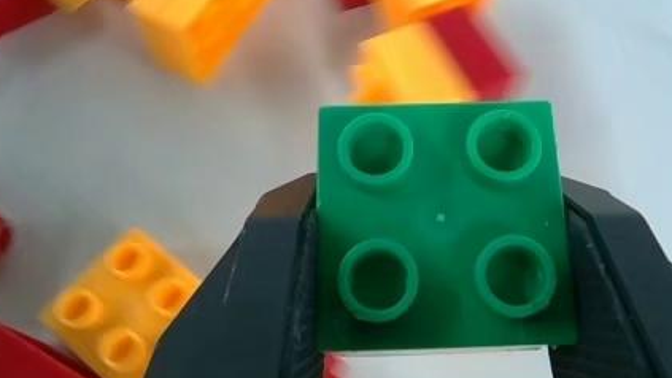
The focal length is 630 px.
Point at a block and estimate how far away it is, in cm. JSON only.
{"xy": [445, 227], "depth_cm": 8.3}
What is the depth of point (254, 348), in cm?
6.0
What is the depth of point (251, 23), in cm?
21.3
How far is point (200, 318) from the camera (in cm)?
6.3
